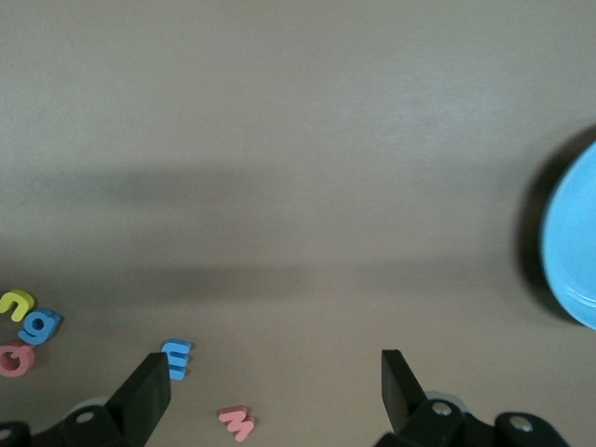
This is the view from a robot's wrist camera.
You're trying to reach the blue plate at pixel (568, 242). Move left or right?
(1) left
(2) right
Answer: (2) right
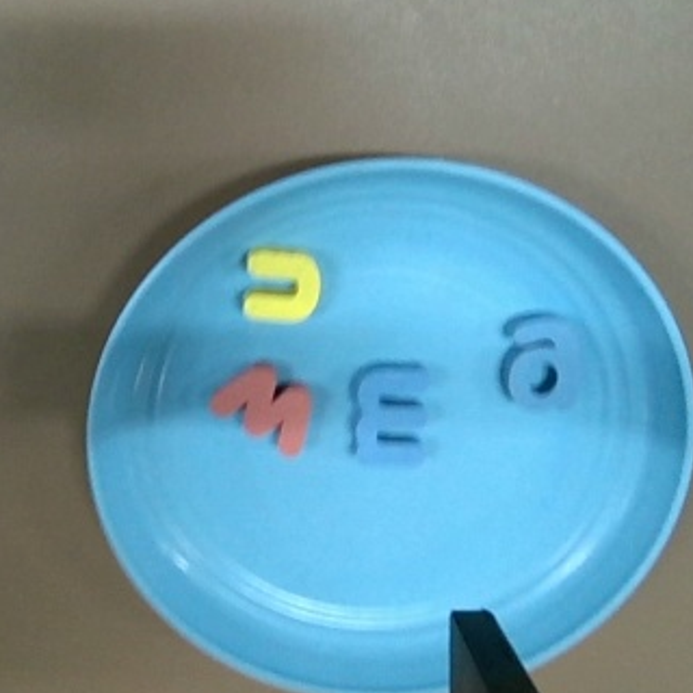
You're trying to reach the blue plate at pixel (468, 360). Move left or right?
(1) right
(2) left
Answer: (1) right
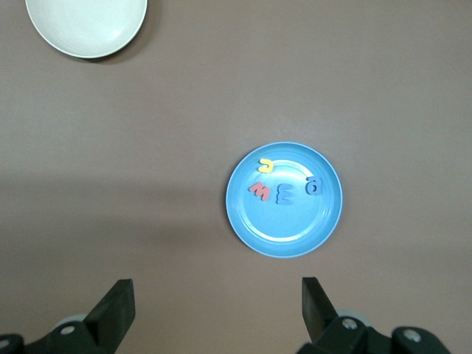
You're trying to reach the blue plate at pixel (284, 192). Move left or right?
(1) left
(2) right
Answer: (2) right
